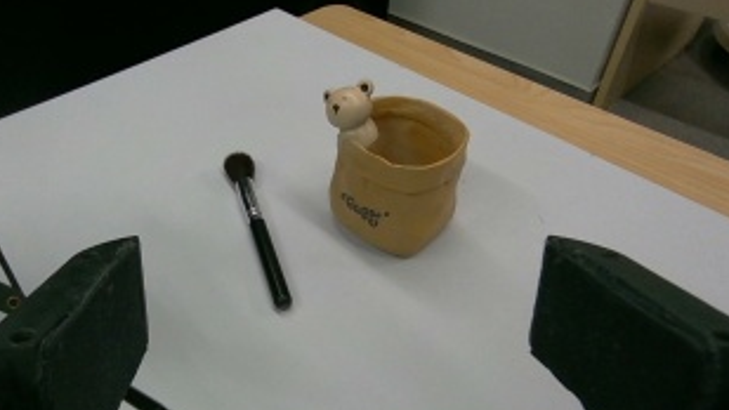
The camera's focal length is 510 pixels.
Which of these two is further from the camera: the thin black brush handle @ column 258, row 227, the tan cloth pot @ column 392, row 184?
thin black brush handle
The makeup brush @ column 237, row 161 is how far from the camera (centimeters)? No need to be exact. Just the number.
40
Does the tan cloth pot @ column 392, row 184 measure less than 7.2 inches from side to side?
Yes.
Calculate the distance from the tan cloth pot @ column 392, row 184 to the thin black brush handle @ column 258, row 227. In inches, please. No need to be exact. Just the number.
4
